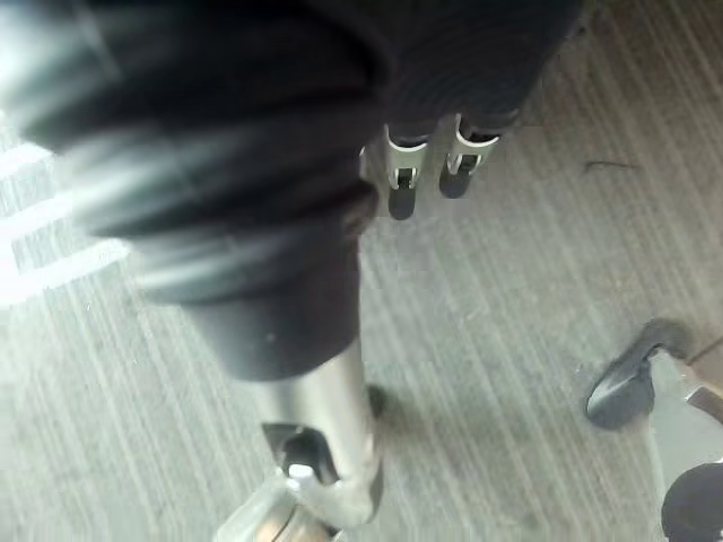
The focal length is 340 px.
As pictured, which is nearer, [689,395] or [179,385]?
[689,395]

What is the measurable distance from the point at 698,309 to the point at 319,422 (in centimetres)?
62.9

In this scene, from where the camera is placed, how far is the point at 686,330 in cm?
49.4

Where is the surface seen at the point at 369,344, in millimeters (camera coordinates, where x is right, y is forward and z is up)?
(25, 531, -94)

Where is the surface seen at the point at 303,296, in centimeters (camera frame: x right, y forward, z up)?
(-1.0, 6.9, -0.2)

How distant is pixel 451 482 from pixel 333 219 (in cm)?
56.8

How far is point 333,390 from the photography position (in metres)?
0.129

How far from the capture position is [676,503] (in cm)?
27.2

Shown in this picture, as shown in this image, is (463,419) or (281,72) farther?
(463,419)

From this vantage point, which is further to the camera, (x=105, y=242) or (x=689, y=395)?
(x=105, y=242)

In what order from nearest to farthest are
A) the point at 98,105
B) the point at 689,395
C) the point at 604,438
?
the point at 98,105 < the point at 689,395 < the point at 604,438

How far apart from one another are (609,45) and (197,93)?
28.39 inches

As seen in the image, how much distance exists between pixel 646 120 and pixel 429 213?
0.354 metres

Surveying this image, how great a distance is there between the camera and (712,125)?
19.86 inches

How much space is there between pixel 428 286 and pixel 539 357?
194mm

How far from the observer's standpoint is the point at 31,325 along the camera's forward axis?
58.1cm

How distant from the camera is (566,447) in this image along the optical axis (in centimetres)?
50.5

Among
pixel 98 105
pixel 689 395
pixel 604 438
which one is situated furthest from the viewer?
pixel 604 438

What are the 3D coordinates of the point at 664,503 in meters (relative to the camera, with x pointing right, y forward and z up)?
(0.262, 0.283, -0.184)

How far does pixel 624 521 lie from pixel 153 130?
717 millimetres

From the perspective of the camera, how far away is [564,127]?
52.2 cm

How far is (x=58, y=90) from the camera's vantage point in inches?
1.76

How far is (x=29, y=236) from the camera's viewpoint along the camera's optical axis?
594 mm
